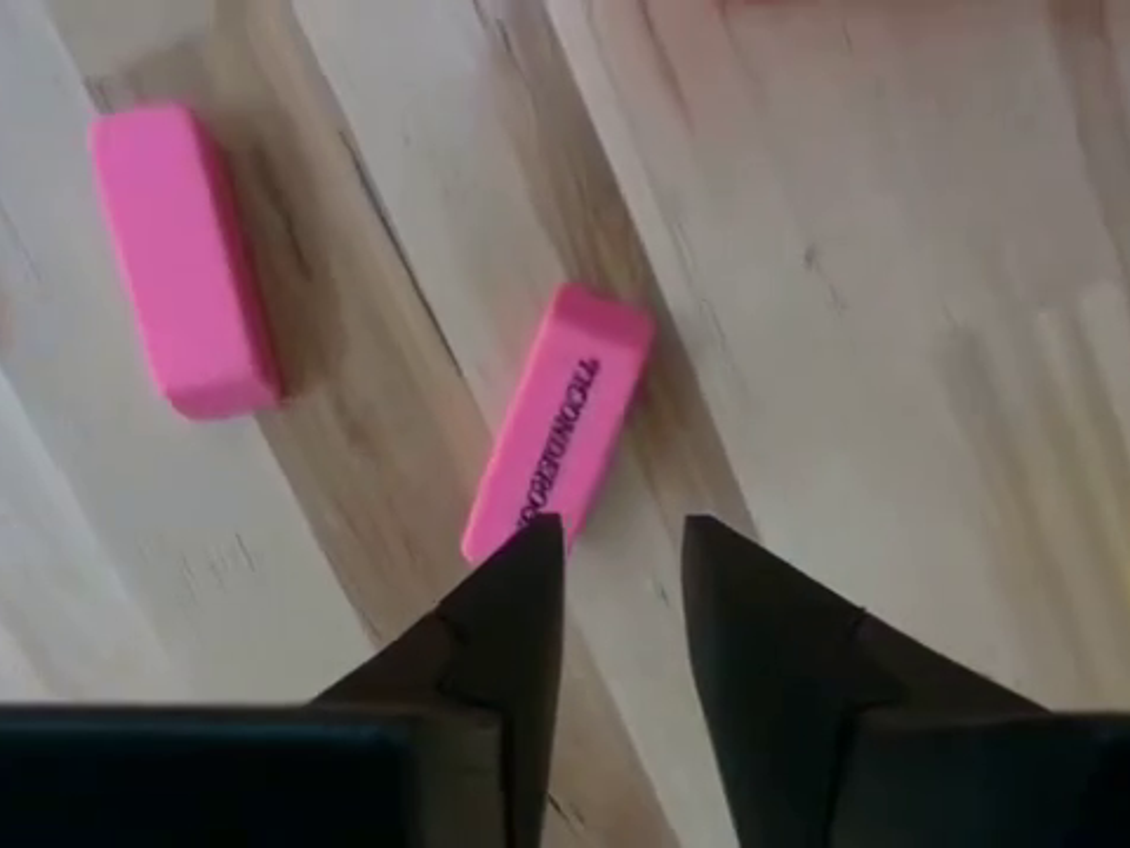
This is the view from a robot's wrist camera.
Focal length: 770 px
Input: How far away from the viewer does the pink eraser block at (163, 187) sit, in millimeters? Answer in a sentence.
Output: The distance from the camera to the pink eraser block at (163, 187) is 140 millimeters.
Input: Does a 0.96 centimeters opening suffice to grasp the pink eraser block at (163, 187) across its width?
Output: no
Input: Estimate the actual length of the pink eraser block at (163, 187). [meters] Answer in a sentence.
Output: The longest visible dimension of the pink eraser block at (163, 187) is 0.058 meters.
